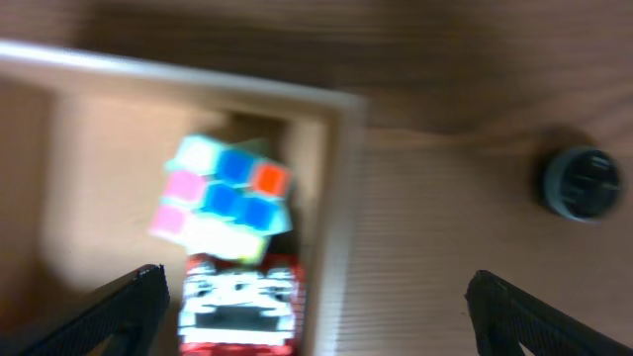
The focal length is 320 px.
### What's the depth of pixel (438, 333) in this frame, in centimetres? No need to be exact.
24

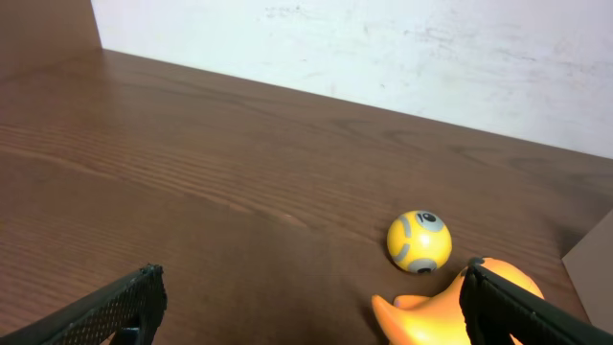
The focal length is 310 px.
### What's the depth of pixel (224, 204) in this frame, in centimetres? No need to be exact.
34

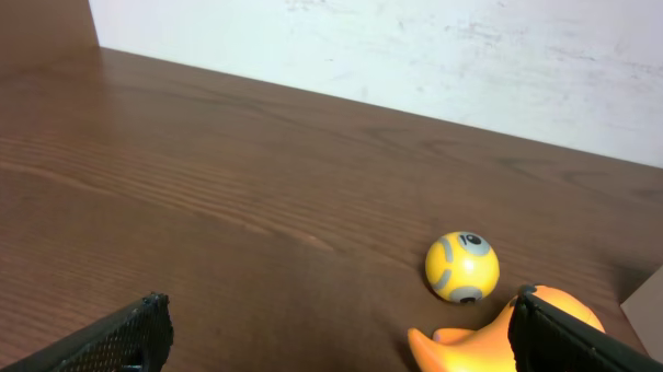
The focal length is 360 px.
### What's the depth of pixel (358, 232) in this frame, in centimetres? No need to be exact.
36

